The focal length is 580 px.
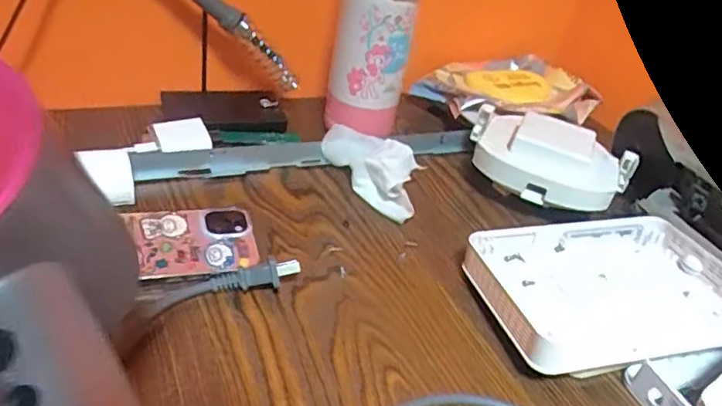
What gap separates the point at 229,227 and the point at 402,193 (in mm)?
146

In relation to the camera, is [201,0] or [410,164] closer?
[201,0]

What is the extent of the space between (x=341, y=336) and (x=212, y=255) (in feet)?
0.336

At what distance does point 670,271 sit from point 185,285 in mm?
349

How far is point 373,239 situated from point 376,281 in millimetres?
45

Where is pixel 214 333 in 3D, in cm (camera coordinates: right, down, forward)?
(-8.9, 7.9, 35.1)

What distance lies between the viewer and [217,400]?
1.035 feet

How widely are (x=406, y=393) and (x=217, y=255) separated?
0.152 metres

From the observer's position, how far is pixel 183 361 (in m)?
0.331

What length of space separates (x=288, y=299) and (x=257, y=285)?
2.3 cm

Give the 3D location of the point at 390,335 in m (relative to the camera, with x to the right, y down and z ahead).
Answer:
(0.019, 0.086, 0.377)

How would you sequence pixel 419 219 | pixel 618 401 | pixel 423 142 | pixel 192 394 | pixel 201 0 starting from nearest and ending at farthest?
pixel 192 394
pixel 618 401
pixel 201 0
pixel 419 219
pixel 423 142

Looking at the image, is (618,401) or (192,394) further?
(618,401)

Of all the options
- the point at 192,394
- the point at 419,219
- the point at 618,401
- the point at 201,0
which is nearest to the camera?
the point at 192,394

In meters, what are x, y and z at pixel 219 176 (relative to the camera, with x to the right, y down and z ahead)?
(-0.114, -0.022, 0.470)

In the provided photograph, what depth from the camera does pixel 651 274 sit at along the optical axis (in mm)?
430

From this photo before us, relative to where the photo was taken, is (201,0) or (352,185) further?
(352,185)

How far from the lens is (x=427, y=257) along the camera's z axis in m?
0.439

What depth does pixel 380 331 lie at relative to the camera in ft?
1.239

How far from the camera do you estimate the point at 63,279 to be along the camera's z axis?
0.571 ft

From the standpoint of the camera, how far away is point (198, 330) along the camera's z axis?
35.0 cm

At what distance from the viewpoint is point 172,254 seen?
0.388 metres

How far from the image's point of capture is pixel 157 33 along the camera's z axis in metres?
0.606
